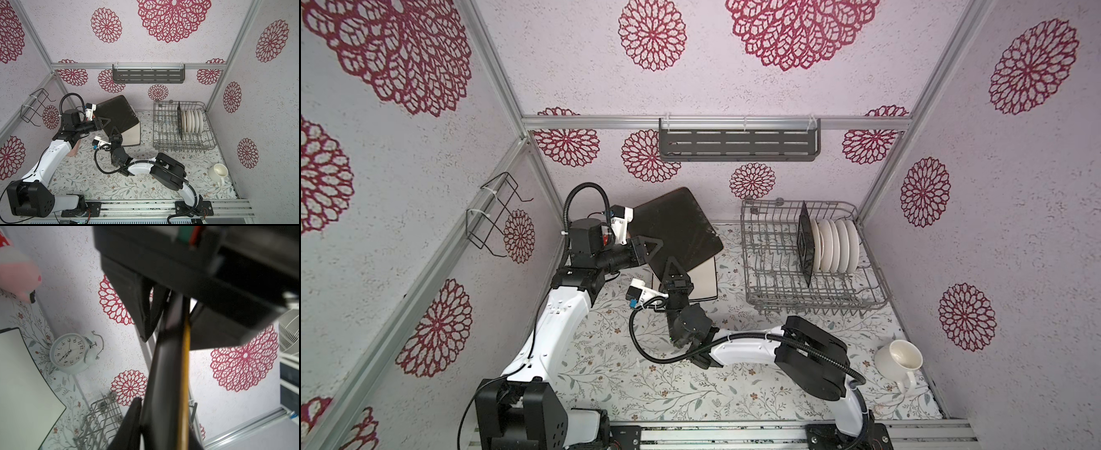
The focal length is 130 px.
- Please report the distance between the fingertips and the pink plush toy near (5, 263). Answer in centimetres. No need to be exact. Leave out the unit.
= 38
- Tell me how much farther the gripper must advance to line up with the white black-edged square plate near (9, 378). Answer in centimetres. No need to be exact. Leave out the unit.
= 11
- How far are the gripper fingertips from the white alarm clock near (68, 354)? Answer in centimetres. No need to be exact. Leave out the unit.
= 39
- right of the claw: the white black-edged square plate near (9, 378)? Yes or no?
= No
